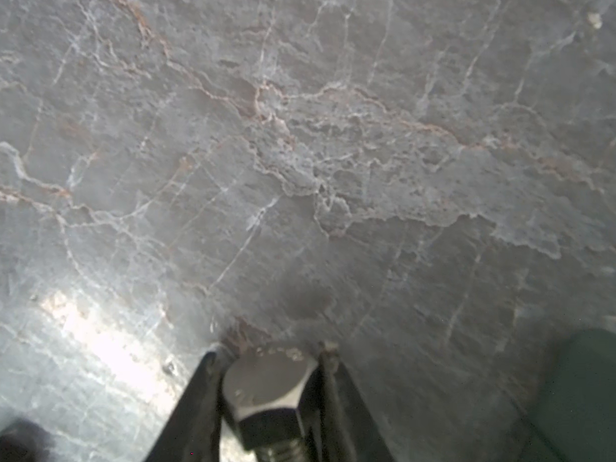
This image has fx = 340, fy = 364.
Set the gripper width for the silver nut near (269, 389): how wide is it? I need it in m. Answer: 0.024 metres
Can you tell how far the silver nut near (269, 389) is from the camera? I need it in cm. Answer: I'd estimate 8.3 centimetres.
